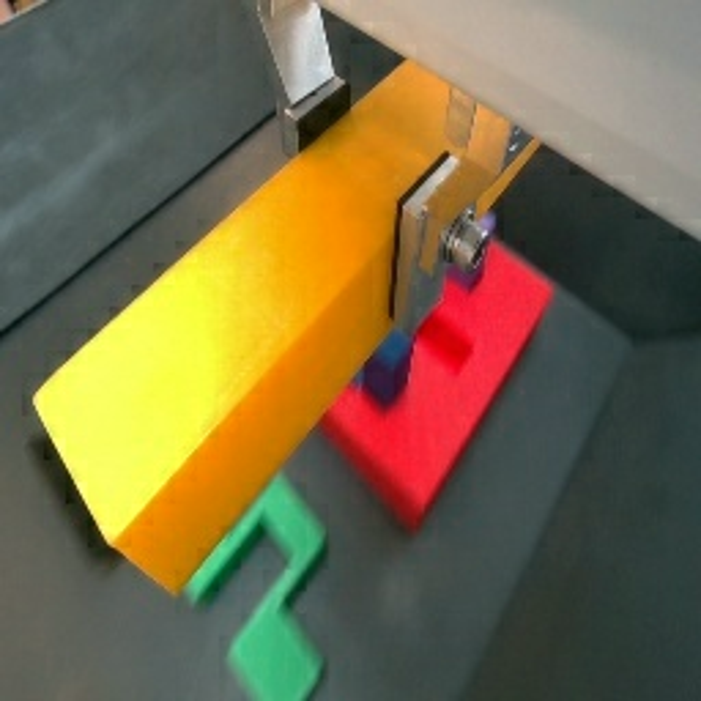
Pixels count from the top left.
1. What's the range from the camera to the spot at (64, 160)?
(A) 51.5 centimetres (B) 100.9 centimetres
A
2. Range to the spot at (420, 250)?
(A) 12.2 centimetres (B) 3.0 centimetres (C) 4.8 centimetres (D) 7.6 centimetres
A
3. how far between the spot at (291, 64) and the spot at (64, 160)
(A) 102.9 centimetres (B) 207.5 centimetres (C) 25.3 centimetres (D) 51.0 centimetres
D
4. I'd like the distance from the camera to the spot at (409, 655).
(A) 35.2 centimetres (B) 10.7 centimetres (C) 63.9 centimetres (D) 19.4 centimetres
A
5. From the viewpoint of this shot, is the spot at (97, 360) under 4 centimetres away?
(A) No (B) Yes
A
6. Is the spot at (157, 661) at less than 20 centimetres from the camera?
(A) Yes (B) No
B
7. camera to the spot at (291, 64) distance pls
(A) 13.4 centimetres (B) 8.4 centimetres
A
